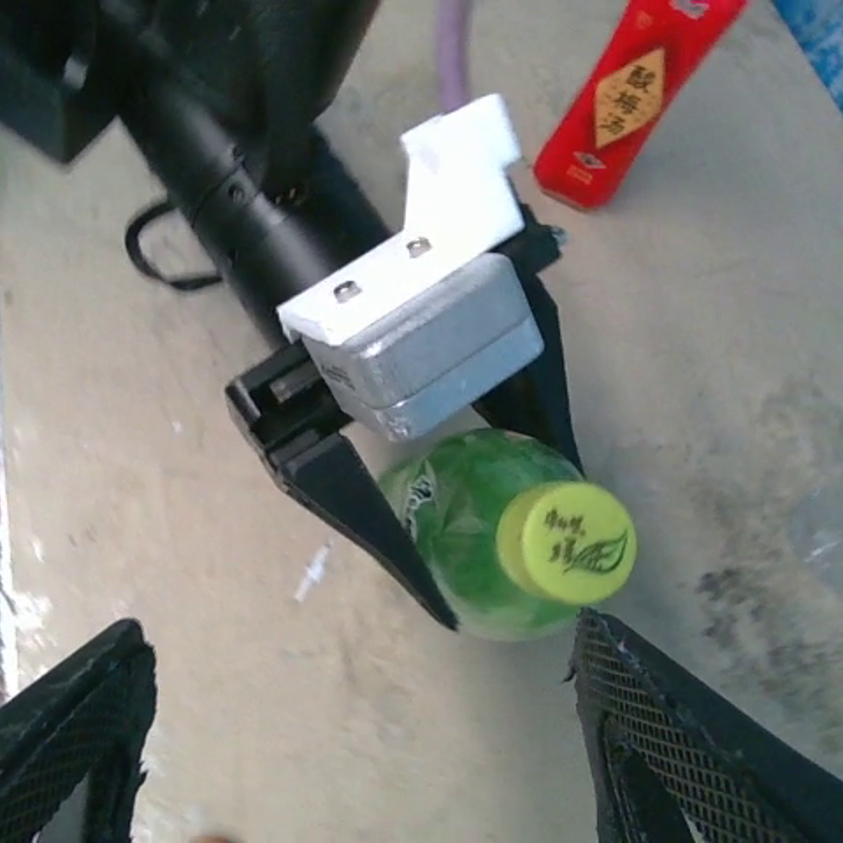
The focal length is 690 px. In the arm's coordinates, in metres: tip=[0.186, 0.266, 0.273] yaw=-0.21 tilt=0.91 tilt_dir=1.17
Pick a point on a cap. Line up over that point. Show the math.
Cap: at (566, 534)
Spot straight below the gripper: (241, 696)
Gap right in the image ≈ 0.062 m
Gap up in the image ≈ 0.032 m
Image right, in the arm's axes = (cos(yaw), sin(yaw)) = (cos(-0.21), sin(-0.21)) = (0.978, -0.208)
Image up, in the arm's axes = (-sin(yaw), cos(yaw)) = (0.208, 0.978)
Move = gap right × image right + gap up × image up = 0.062 × (0.978, -0.208) + 0.032 × (0.208, 0.978) = (0.067, 0.018) m
Goal = tip + move = (0.186, 0.266) + (0.067, 0.018) = (0.253, 0.284) m
Length of the move = √(0.067² + 0.018²) = 0.069 m
Lined up already (within 0.02 m)? 0.069 ≥ 0.02, so no
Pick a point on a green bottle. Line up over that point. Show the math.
Green bottle: at (525, 543)
Spot straight below the gripper: (241, 696)
Gap right in the image ≈ 0.052 m
Gap up in the image ≈ 0.029 m
Image right, in the arm's axes = (cos(yaw), sin(yaw)) = (cos(-0.21), sin(-0.21)) = (0.978, -0.208)
Image up, in the arm's axes = (-sin(yaw), cos(yaw)) = (0.208, 0.978)
Move = gap right × image right + gap up × image up = 0.052 × (0.978, -0.208) + 0.029 × (0.208, 0.978) = (0.057, 0.018) m
Goal = tip + move = (0.186, 0.266) + (0.057, 0.018) = (0.243, 0.284) m
Length of the move = √(0.057² + 0.018²) = 0.060 m
Lined up already (within 0.02 m)? 0.060 ≥ 0.02, so no
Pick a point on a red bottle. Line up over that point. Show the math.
Red bottle: at (662, 39)
Spot straight below the gripper: (241, 696)
Gap right in the image ≈ 0.205 m
Gap up in the image ≈ 0.337 m
Image right, in the arm's axes = (cos(yaw), sin(yaw)) = (cos(-0.21), sin(-0.21)) = (0.978, -0.208)
Image up, in the arm's axes = (-sin(yaw), cos(yaw)) = (0.208, 0.978)
Move = gap right × image right + gap up × image up = 0.205 × (0.978, -0.208) + 0.337 × (0.208, 0.978) = (0.271, 0.287) m
Goal = tip + move = (0.186, 0.266) + (0.271, 0.287) = (0.457, 0.553) m
Length of the move = √(0.271² + 0.287²) = 0.395 m
Lined up already (within 0.02 m)? 0.395 ≥ 0.02, so no
